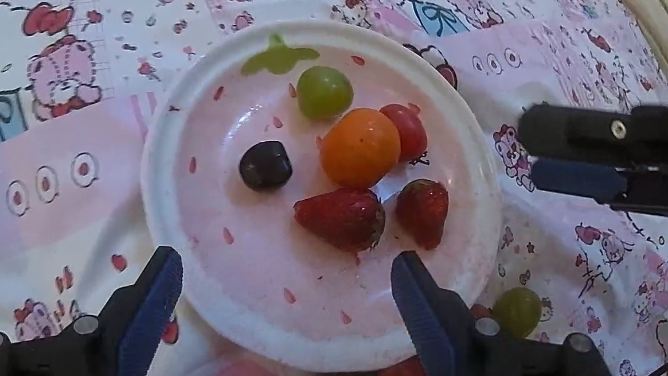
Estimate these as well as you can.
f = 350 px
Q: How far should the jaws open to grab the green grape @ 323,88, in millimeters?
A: 31 mm
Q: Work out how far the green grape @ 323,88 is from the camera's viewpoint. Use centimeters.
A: 19.1 cm
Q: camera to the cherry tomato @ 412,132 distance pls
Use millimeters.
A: 192 mm
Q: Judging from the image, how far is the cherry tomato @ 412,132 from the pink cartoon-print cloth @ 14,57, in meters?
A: 0.253 m
